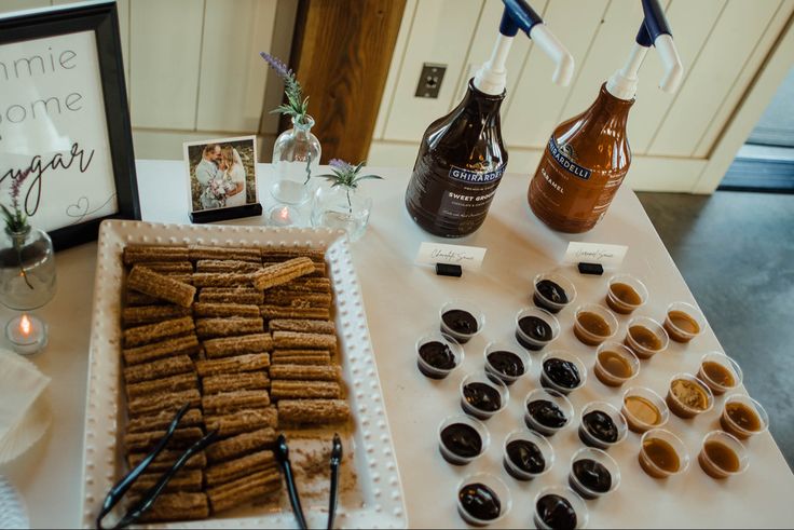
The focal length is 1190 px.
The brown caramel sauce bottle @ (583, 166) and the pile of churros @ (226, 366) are 0.62 metres apart.
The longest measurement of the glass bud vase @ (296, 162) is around 0.13 metres.
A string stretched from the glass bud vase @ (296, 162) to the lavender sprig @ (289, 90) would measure 0.12 metres.
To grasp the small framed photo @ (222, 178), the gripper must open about 0.10 metres.
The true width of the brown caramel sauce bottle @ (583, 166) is 0.12 metres.
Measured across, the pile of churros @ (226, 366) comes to 0.28 metres.
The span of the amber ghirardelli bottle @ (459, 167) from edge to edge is 0.12 metres.
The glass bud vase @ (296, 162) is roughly 0.07 metres across.
